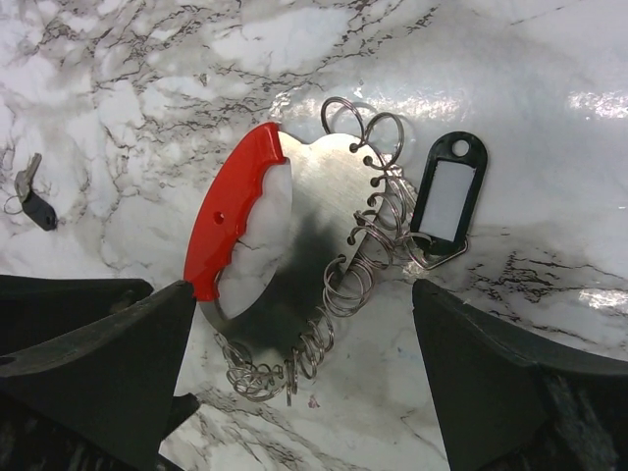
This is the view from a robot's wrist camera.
which way must the silver key travel sideways to end up centred in the photo?
Answer: right
Tell me if the black tag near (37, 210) is on the left or right side of the fingertips as seen in the image.
Answer: left
Would a 10 centimetres advance of the gripper push its fingertips past the spot where they're even with the silver key? Reply YES or NO.
Answer: NO
